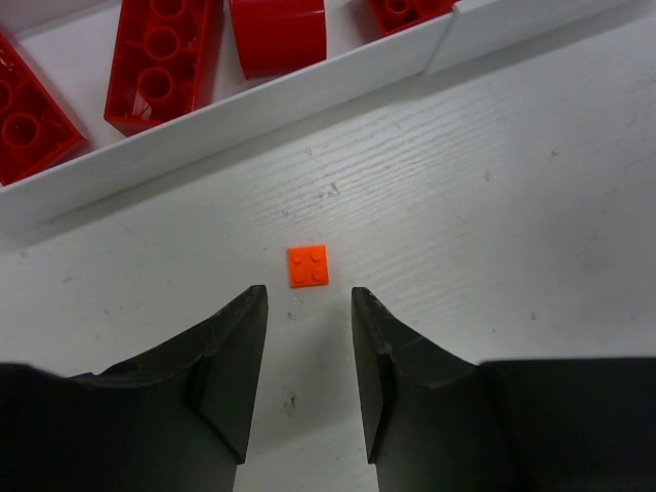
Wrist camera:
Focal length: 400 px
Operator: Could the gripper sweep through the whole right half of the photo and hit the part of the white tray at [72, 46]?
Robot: no
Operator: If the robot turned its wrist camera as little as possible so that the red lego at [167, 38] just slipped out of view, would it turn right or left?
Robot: right
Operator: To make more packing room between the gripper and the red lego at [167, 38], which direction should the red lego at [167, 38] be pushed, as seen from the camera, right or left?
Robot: left
